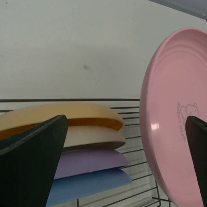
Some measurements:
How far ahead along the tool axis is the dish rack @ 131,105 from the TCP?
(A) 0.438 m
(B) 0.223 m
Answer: (B) 0.223 m
